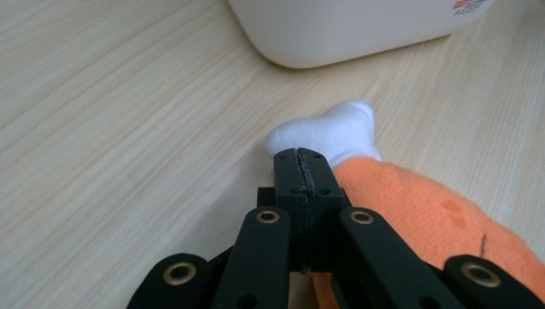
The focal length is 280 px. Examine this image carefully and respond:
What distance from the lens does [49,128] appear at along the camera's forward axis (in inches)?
5.60

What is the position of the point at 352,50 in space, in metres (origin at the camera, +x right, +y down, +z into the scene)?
(0.046, -0.060, 0.160)

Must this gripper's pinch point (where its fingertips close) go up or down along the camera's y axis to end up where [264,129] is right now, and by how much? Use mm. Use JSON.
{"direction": "up", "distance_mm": 21}

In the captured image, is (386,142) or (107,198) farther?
(386,142)

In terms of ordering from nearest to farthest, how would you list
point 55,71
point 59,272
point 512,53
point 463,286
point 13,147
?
1. point 463,286
2. point 59,272
3. point 13,147
4. point 55,71
5. point 512,53

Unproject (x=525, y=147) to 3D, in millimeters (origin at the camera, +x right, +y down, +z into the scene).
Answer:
(146, -4, 160)

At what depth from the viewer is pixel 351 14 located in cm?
13.5

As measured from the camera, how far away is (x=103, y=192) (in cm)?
12.9

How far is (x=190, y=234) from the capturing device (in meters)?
0.124

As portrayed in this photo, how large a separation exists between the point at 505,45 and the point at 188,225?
246 millimetres

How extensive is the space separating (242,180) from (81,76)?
0.112 metres

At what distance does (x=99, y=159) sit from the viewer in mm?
137

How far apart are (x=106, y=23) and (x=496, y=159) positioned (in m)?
0.250

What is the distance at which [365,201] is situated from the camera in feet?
0.317

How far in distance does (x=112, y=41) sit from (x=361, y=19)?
148 mm

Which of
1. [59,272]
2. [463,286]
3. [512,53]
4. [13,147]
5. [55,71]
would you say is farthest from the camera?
[512,53]

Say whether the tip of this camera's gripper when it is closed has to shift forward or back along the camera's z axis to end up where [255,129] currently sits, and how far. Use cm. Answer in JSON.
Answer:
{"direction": "forward", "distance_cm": 3.7}

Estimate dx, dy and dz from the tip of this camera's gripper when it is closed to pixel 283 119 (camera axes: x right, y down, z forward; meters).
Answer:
(-0.004, -0.027, 0.042)

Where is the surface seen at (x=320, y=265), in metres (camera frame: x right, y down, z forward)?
(0.014, 0.032, 0.081)

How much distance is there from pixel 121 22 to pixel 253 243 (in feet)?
0.606

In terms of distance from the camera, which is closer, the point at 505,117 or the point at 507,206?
the point at 507,206

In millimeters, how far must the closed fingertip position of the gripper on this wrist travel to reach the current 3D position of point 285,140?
15

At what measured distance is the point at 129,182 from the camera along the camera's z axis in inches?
5.21

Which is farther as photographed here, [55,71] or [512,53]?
[512,53]

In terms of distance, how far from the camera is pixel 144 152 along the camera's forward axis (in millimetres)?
140

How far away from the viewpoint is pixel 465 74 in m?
0.184
